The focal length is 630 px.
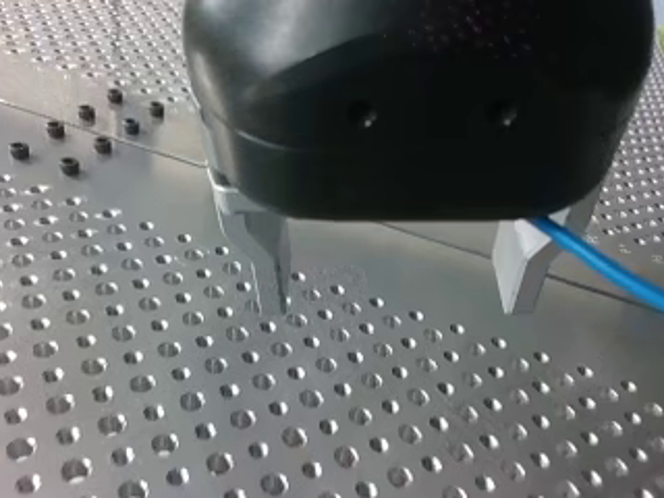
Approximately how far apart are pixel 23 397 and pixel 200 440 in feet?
0.209

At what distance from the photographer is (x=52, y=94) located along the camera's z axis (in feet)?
1.354

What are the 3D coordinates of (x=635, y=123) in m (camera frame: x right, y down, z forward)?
(0.273, -0.113, 0.564)

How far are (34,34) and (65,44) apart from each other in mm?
26

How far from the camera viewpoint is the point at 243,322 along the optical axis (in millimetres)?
272

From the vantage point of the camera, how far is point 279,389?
0.245 meters

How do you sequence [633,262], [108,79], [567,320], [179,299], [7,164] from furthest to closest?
[108,79], [633,262], [7,164], [567,320], [179,299]

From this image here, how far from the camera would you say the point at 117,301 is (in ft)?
0.885

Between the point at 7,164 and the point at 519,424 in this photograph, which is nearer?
the point at 519,424

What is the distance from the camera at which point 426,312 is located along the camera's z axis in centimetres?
29.9

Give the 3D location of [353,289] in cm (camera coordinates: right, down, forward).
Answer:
(1.1, 2.0, 30.4)

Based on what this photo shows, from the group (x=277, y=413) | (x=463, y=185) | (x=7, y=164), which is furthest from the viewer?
(x=7, y=164)

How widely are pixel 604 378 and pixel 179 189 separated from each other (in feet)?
0.774

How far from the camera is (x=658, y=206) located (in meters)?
0.440

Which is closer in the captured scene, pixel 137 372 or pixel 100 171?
pixel 137 372

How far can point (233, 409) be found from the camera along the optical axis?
234 millimetres

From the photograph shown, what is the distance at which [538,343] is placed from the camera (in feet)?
0.969

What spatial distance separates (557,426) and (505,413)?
0.022 meters

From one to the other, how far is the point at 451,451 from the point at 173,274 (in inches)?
5.72

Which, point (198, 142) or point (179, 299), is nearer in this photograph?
point (179, 299)

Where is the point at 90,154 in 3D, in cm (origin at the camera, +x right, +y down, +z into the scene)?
(-13.6, -5.3, 36.2)

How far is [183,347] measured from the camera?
255mm

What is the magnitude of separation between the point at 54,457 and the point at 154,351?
0.182ft
